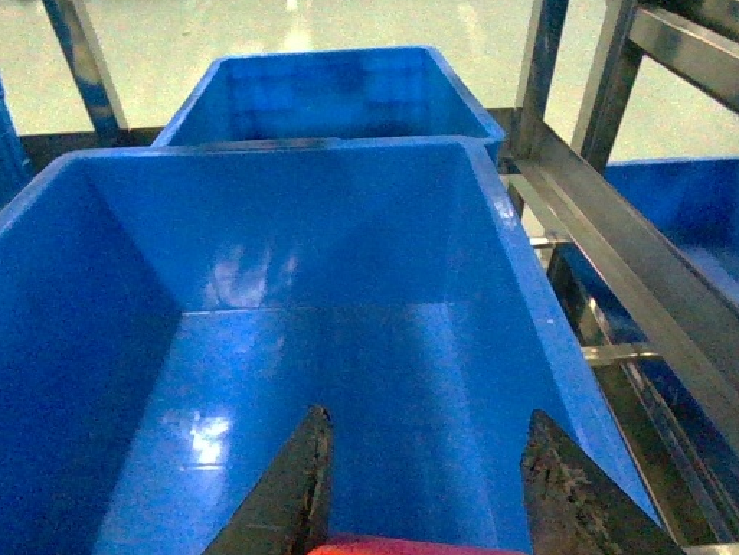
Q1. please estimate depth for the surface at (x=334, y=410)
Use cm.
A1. 47 centimeters.

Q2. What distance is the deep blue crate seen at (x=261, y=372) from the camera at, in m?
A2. 0.51 meters.

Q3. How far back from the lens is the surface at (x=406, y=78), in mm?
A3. 883 millimeters.

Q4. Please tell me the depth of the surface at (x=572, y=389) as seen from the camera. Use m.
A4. 0.25 meters.

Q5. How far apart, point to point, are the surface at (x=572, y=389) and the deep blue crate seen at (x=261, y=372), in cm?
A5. 32 centimeters.

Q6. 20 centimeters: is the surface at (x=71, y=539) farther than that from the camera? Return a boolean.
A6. True

